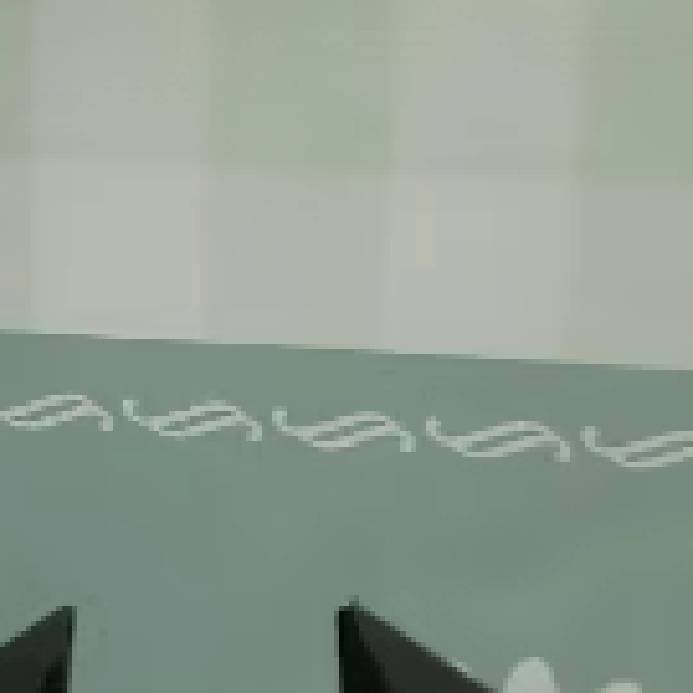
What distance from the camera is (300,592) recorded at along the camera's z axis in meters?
0.277

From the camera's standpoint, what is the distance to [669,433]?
273mm

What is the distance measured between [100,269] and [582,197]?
107mm

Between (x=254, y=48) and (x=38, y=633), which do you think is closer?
(x=38, y=633)

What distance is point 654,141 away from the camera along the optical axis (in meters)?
0.264

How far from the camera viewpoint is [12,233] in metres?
0.263

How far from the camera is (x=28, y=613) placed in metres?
0.275

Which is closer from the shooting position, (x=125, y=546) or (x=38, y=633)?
(x=38, y=633)

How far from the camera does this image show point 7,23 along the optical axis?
256mm

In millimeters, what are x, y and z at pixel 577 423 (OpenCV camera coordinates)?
(51, 18, 272)

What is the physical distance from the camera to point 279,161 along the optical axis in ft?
0.860

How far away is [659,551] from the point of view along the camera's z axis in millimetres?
277

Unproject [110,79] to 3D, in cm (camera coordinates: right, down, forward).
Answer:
(-5.2, -5.9, 25.8)

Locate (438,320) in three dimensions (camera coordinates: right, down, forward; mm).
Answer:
(20, -6, 269)

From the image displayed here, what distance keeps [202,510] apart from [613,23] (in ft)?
0.455

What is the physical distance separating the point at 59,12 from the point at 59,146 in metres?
0.028

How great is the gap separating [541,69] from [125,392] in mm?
115

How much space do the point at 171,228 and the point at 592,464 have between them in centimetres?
10.9

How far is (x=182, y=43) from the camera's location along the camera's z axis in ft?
0.845

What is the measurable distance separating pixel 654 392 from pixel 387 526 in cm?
6.6

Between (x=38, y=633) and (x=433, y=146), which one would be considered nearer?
(x=38, y=633)
